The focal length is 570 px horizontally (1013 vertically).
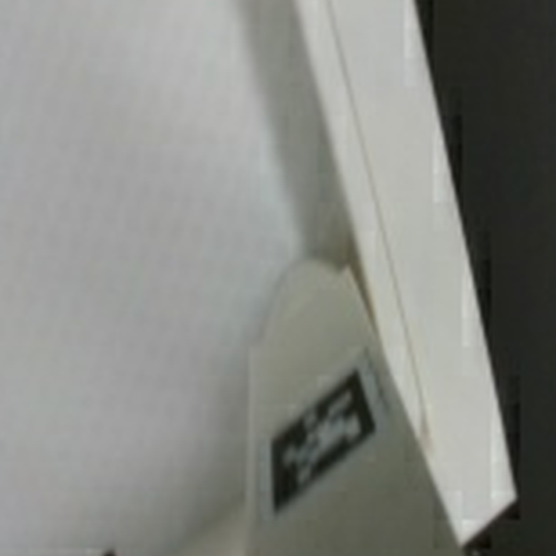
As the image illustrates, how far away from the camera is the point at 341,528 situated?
0.09 metres

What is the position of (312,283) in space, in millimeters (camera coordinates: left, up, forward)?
(-10, -1, 170)

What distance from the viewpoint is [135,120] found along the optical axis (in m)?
0.18

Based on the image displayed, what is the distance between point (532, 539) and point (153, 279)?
0.477 feet

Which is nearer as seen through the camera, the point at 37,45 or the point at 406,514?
the point at 406,514

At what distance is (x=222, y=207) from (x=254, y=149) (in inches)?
0.57

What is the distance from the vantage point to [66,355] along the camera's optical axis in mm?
186

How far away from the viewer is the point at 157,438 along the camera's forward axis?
0.19 meters

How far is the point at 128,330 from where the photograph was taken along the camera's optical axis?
186mm

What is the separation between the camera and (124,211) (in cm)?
18.1

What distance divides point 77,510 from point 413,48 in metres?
0.14

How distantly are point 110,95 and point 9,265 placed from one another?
0.04 meters

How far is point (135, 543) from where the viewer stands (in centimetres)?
19.5

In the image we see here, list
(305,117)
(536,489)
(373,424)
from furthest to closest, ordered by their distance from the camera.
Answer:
(536,489)
(305,117)
(373,424)

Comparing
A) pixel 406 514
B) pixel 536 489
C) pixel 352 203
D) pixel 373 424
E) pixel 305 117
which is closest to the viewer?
pixel 406 514

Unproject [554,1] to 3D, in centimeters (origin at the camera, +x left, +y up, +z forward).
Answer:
(-8.9, 5.0, 18.0)

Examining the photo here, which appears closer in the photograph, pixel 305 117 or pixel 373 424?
pixel 373 424

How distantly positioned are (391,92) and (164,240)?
0.248 feet

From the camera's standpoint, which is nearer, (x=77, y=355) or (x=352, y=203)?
(x=352, y=203)

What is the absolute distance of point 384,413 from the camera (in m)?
0.10

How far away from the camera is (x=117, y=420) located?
190mm

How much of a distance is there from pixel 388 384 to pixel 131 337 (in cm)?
10.3

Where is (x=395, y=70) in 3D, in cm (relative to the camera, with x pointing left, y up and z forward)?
(-3.2, 3.2, 15.4)
